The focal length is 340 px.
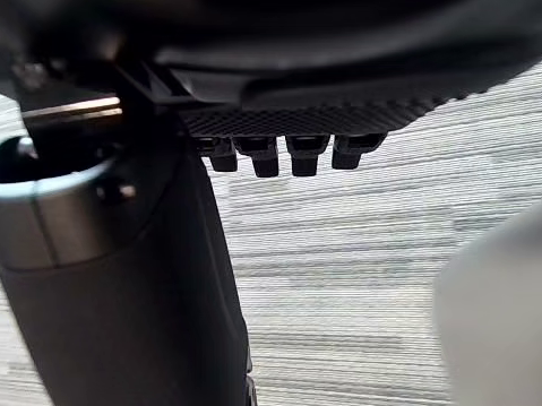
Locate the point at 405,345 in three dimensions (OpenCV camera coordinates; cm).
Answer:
(21.2, 22.5, 53.0)

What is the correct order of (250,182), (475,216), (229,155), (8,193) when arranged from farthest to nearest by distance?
1. (250,182)
2. (475,216)
3. (229,155)
4. (8,193)

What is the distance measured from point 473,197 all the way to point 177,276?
0.599 meters

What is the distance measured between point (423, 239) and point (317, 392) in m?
0.308

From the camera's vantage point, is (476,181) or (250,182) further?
(250,182)

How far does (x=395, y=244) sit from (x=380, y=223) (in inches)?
1.69

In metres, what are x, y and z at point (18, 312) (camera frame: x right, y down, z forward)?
(-0.036, 0.016, 0.048)

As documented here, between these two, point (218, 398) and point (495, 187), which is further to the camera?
point (495, 187)

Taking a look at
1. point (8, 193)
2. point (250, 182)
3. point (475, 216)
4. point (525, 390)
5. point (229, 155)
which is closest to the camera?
point (8, 193)

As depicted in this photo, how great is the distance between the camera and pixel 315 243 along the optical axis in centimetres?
60.7

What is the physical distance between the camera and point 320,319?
57.7cm

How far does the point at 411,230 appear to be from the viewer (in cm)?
56.4

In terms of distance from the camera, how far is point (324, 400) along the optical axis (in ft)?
1.795

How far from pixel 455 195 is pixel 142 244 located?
59.9 cm

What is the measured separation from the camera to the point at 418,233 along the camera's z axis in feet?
1.838

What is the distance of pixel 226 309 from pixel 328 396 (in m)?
0.573

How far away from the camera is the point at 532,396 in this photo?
19.4cm

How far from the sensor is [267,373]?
22.94 inches

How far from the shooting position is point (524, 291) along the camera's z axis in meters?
0.231

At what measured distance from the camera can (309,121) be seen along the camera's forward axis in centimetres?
6.4

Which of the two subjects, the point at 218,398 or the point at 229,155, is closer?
the point at 218,398

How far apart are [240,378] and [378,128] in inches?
2.29

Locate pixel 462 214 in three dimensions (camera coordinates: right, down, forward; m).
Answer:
(0.304, 0.019, 0.547)
